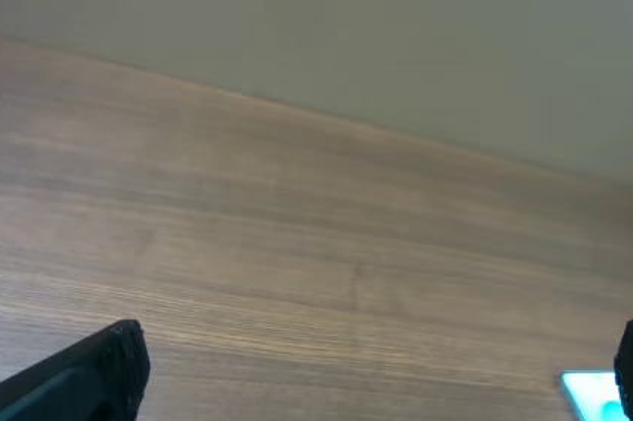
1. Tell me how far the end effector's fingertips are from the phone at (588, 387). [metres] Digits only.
0.344
